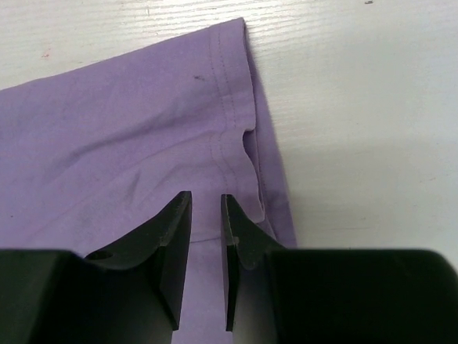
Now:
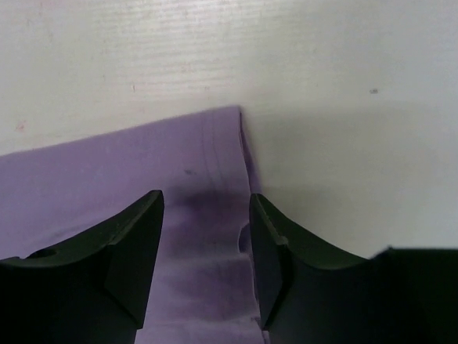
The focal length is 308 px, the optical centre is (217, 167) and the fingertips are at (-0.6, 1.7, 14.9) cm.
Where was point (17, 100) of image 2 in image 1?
[44, 30]
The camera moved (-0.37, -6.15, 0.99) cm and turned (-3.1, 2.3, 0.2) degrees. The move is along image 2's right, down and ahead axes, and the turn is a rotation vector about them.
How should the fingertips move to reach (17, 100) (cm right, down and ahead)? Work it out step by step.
Same point in image 1: (44, 30)
Lens distortion: small
Corrected for the turn = (44, 30) rotated by (3.1, -2.3, -0.2) degrees = (22, 7)
Disparity in y = 7 - 100 = -93 px
Pixels from centre = 7 - 167 = -160 px
Depth = (focal length * move down - pixels from centre * move ahead) / disparity = (308 * (-6.15) - (-160) * 0.99) / (-93) = (-1894.2 - (-158.4)) / (-93) = -1735.8 / (-93) = 18.7 cm
Right of the camera: about -12.4 cm
Down from the camera: about -4.1 cm
Offset = (right, down, depth) - fingertips = (-12.4, -4.1, 18.7) - (-0.6, 1.7, 14.9) = (-11.8, -5.8, 3.8) cm
Between the fingers? no
